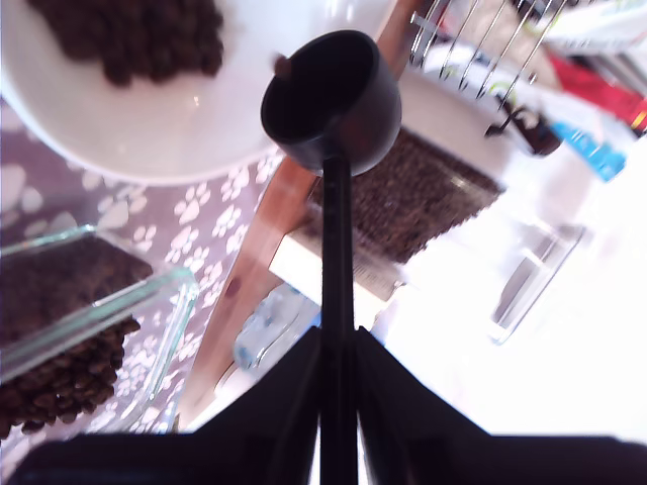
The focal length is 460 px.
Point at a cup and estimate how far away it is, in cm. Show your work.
Pixel: (333, 99)
Edges: (296, 51), (372, 167)
Span in the image = √((372 − 296)² + (167 − 51)²) = 139 px
Actual span ≈ 5.0 cm
Depth = focal length × actual span / span in the image = 460 × 5.0 / 139 = 16.5 cm
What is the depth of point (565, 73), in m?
0.440
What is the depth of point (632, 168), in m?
0.499
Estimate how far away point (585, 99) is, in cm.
42.5
